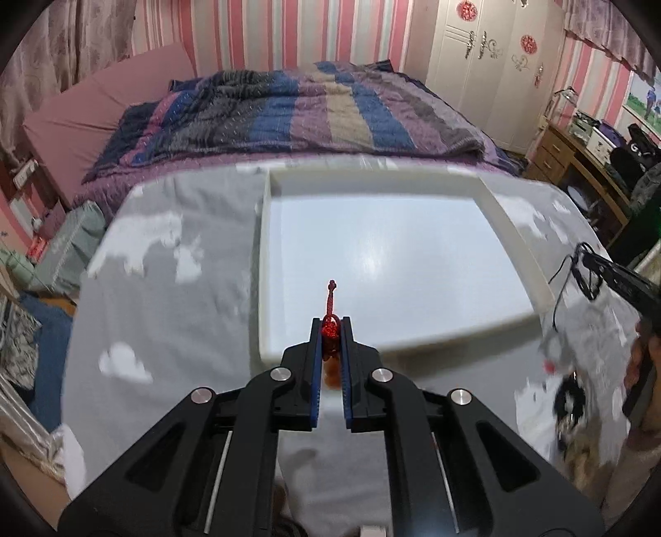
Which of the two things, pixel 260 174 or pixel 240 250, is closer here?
pixel 240 250

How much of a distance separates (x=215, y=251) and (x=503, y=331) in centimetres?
33.7

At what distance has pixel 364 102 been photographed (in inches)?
45.83

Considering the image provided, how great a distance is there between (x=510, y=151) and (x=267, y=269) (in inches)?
124.45

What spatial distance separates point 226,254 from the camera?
10.55 inches

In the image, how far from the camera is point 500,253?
0.295 metres

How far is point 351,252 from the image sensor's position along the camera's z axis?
0.280 m

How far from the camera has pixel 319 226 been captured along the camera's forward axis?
0.299 meters

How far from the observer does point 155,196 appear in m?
0.327

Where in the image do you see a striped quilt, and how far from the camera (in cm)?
(289, 112), 103.6 cm

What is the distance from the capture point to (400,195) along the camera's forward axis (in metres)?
0.346

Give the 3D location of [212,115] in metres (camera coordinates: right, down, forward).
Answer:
(-0.595, -0.753, 1.041)

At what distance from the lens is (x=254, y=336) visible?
21.5 centimetres

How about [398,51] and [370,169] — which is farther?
[398,51]

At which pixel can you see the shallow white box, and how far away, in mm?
(512, 231), 286 mm

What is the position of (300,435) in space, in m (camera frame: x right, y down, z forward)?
(-0.023, 0.136, 0.168)

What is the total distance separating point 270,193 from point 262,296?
0.156m

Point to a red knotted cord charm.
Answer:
(330, 331)

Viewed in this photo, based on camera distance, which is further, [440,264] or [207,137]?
[207,137]

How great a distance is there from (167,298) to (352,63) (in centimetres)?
275.9
